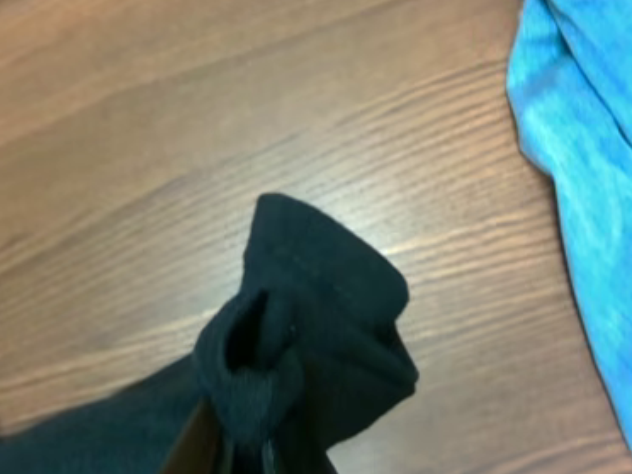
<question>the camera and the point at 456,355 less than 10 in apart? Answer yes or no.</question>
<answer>no</answer>
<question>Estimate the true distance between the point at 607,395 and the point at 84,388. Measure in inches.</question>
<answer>They're about 15 in apart.</answer>
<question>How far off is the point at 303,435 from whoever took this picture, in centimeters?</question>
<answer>About 7 cm.</answer>
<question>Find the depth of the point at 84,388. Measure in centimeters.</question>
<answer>Close to 44 cm.</answer>
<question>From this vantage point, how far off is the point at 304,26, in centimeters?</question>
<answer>Around 49 cm.</answer>
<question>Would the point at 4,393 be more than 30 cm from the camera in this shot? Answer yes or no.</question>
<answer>yes</answer>
